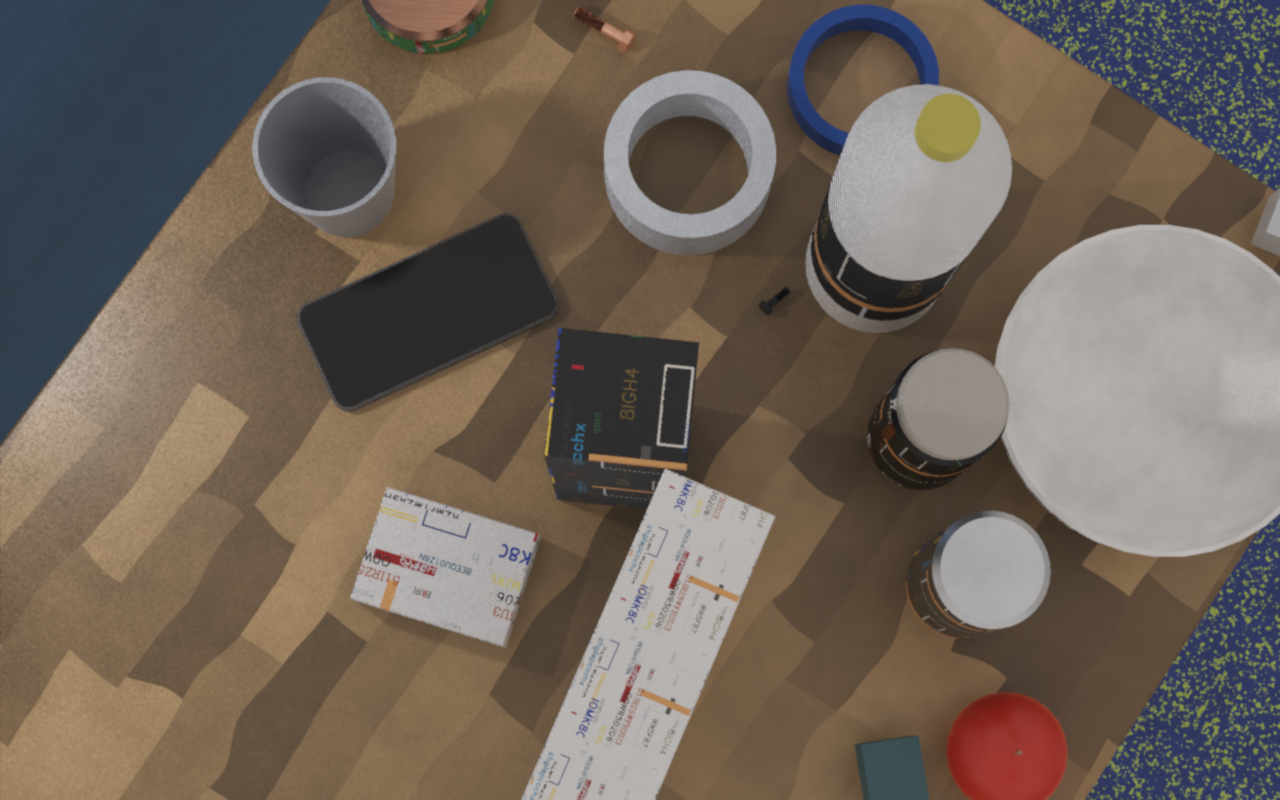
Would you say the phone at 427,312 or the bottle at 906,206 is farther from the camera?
The phone.
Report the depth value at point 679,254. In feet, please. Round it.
4 feet.
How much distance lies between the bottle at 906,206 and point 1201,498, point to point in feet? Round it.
1 foot.
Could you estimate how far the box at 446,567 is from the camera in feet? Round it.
4 feet.
